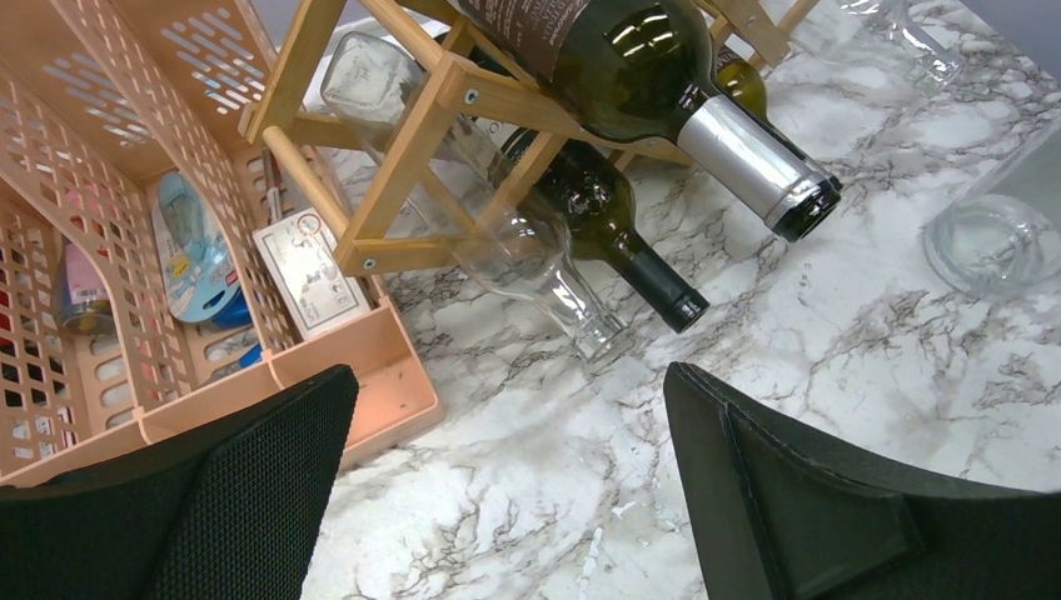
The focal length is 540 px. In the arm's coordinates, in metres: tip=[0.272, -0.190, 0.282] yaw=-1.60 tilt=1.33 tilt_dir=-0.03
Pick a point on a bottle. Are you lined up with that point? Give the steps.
Bottle: pixel (617, 55)
Going straight down, the gripper lands at: (520, 498)
Gap right in the picture ~ 0.044 m
Gap up in the picture ~ 0.154 m
Picture right, in the arm's axes = (cos(yaw), sin(yaw)) = (cos(-1.60), sin(-1.60)) = (-0.029, -1.000)
Picture up, in the arm's axes = (-sin(yaw), cos(yaw)) = (1.000, -0.029)
Move = gap right * picture right + gap up * picture up = 0.044 * (-0.029, -1.000) + 0.154 * (1.000, -0.029) = (0.153, -0.048) m
New position = tip + move = (0.272, -0.190) + (0.153, -0.048) = (0.425, -0.238) m
Distance to move = sqrt(0.153**2 + (-0.048)**2) = 0.160 m
Lined up (within 0.02 m)? 0.160 >= 0.02, so no
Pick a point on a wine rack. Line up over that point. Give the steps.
Wine rack: pixel (466, 90)
Going straight down, the gripper lands at: (520, 498)
Gap right in the picture ~ -0.023 m
Gap up in the picture ~ 0.143 m
Picture right, in the arm's axes = (cos(yaw), sin(yaw)) = (cos(-1.60), sin(-1.60)) = (-0.029, -1.000)
Picture up, in the arm's axes = (-sin(yaw), cos(yaw)) = (1.000, -0.029)
Move = gap right * picture right + gap up * picture up = -0.023 * (-0.029, -1.000) + 0.143 * (1.000, -0.029) = (0.144, 0.019) m
New position = tip + move = (0.272, -0.190) + (0.144, 0.019) = (0.416, -0.171) m
Distance to move = sqrt(0.144**2 + 0.019**2) = 0.145 m
Lined up before moving (within 0.02 m)? 0.145 >= 0.02, so no
